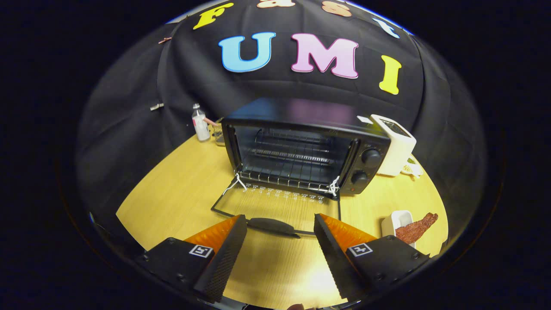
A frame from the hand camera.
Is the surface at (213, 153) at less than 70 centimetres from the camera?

yes

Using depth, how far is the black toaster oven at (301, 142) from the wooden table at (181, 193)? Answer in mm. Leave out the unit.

418

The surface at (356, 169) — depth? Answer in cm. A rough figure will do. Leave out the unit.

26

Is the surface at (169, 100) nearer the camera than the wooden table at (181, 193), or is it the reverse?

wooden table at (181, 193)

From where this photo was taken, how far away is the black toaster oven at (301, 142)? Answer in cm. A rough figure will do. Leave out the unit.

44

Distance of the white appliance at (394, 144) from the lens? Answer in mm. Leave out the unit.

306

